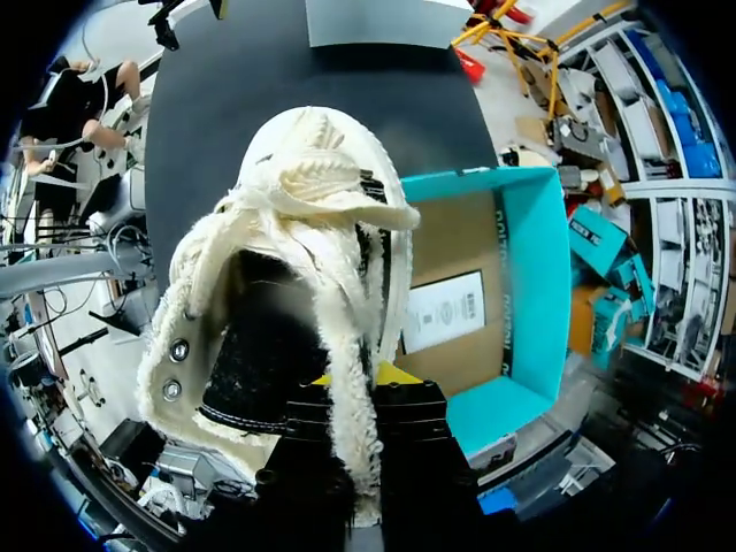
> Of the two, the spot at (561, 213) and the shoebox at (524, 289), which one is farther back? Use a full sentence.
Measured from the camera, the farther of the spot at (561, 213) and the shoebox at (524, 289) is the shoebox at (524, 289).
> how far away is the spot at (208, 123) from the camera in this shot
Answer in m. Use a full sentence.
The spot at (208, 123) lies at roughly 0.306 m from the camera.
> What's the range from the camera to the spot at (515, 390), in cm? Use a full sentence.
The spot at (515, 390) sits 37.6 cm from the camera.
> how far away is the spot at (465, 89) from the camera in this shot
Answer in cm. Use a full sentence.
Along the camera's viewing axis, the spot at (465, 89) is 35.9 cm out.
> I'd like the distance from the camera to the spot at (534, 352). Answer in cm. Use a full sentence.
In camera coordinates, the spot at (534, 352) has a depth of 34.6 cm.
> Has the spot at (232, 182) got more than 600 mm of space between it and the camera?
no
